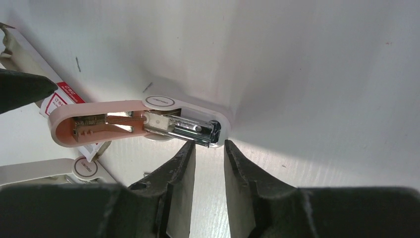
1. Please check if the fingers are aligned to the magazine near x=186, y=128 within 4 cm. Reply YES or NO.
YES
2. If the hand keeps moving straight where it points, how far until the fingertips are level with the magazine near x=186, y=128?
About 0.8 cm
